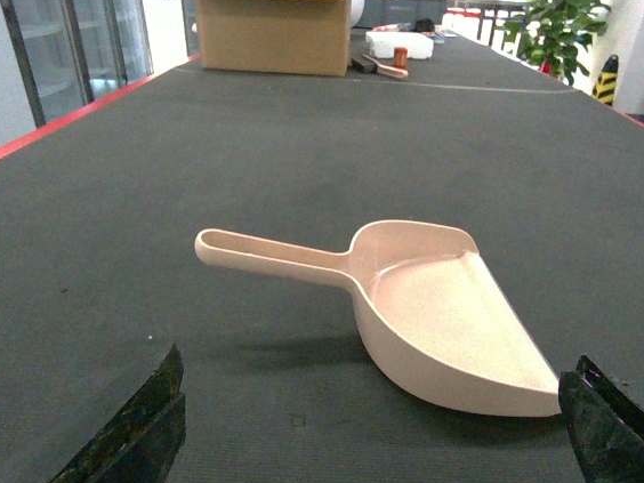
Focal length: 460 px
estimated 3D distance, the tray at x=427, y=306 to the spot at x=306, y=128: 67 cm
the tray at x=427, y=306 distance from viewpoint: 43 cm
larger camera distance the spot at x=35, y=136 or the spot at x=212, y=1: the spot at x=212, y=1
Euclidean the spot at x=322, y=306–the spot at x=172, y=216: 28 cm
the spot at x=322, y=306 depth estimate: 44 cm
